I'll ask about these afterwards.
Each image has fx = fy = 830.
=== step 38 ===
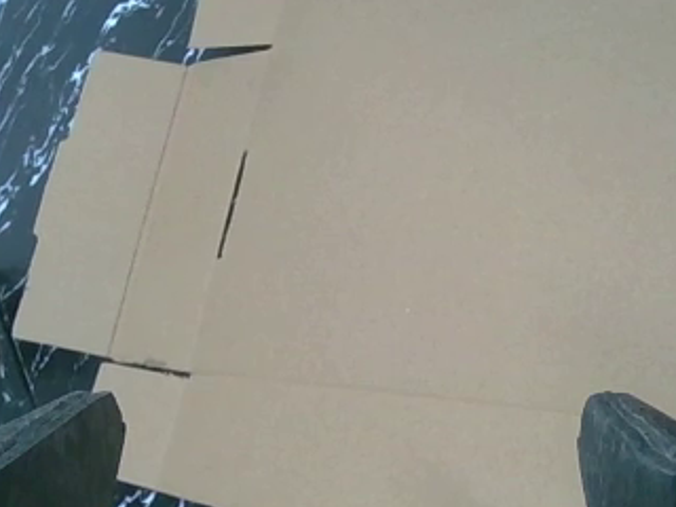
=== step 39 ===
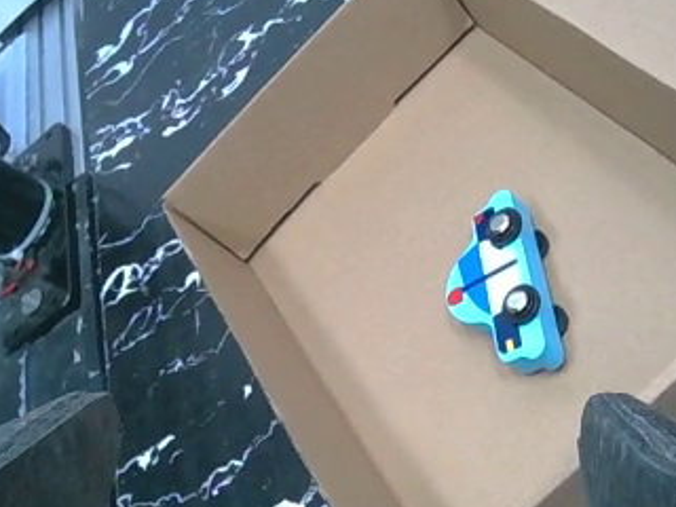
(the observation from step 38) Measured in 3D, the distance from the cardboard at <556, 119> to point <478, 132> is 36 millimeters.
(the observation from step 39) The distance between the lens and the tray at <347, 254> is 423 millimeters.
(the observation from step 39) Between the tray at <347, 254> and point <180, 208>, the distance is 89 millimeters.
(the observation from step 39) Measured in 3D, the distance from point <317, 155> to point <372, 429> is 158 millimeters.
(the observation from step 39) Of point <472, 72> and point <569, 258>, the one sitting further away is point <472, 72>.
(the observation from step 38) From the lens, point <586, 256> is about 284 millimeters away.
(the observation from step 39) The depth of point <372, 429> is 362 millimeters.
